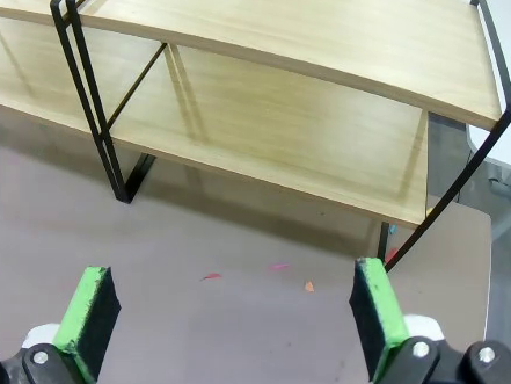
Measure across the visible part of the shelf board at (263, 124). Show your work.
Real size ≈ 39.6 cm
Endpoints: (137, 89), (427, 170)
Apparent size = √((427 - 137)² + (170 - 89)²) = 301 px
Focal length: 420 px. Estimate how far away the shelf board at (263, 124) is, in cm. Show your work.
Depth = focal length · real size / apparent size = 420 · 39.6 / 301 = 55.3 cm
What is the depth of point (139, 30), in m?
0.36
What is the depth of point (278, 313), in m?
0.54
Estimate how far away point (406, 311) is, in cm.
53.5
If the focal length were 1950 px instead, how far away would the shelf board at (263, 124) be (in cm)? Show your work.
Depth = focal length · real size / apparent size = 1950 · 39.6 / 301 = 256.5 cm
